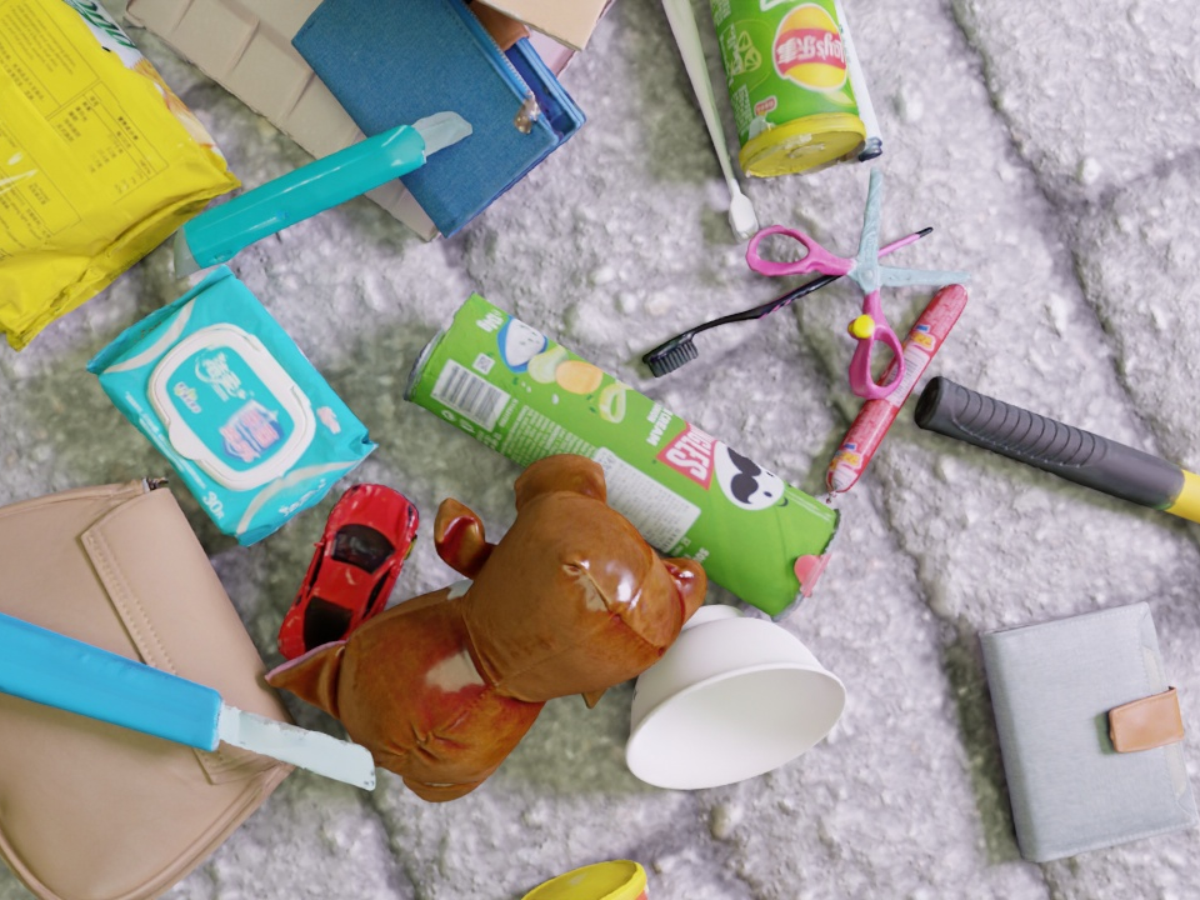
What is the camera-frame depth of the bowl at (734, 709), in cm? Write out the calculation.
Edges: (631, 703), (846, 702)
True size across the view ≈ 11.4 cm
Size in the image = sqrt((846 - 631)^2 + (703 - 702)^2) = 215 px
Focal length ≈ 1150 px
Depth = focal length * true size / size in the image = 1150 * 11.4 / 215 = 61.0 cm
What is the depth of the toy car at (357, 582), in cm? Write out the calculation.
Edges: (372, 483), (290, 659)
True size across the view ≈ 10.5 cm
Size in the image = sqrt((372 - 290)^2 + (659 - 483)^2) = 194 px
Depth = focal length * true size / size in the image = 1150 * 10.5 / 194 = 62.2 cm
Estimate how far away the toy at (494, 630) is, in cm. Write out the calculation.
Edges: (340, 725), (602, 468)
True size across the view ≈ 18.3 cm
Size in the image = sqrt((602 - 340)^2 + (725 - 468)^2) = 367 px
Depth = focal length * true size / size in the image = 1150 * 18.3 / 367 = 57.3 cm
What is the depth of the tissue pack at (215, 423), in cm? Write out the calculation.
Edges: (152, 312), (316, 504)
True size across the view ≈ 13.4 cm
Size in the image = sqrt((316 - 152)^2 + (504 - 312)^2) = 253 px
Depth = focal length * true size / size in the image = 1150 * 13.4 / 253 = 60.9 cm
